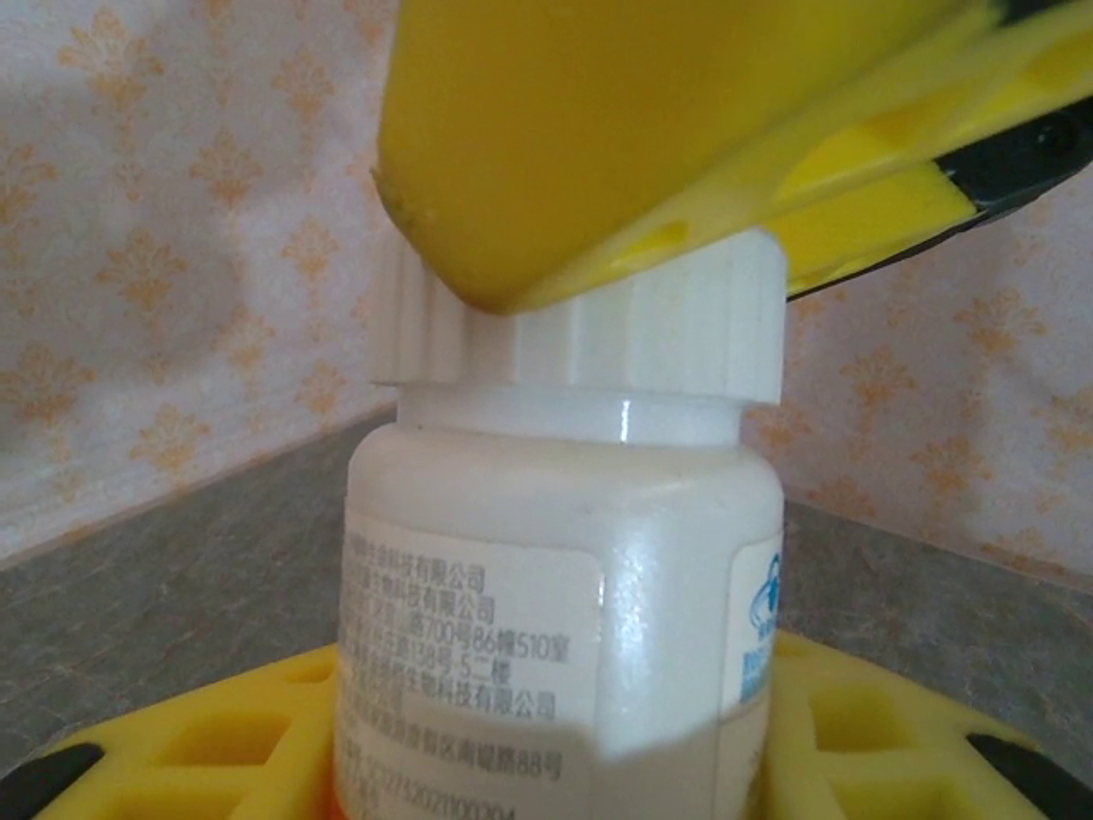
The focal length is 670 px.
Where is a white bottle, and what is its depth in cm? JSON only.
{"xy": [547, 564], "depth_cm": 5.3}
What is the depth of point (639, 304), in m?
0.055
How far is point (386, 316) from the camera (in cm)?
6.4
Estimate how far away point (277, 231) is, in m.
0.526
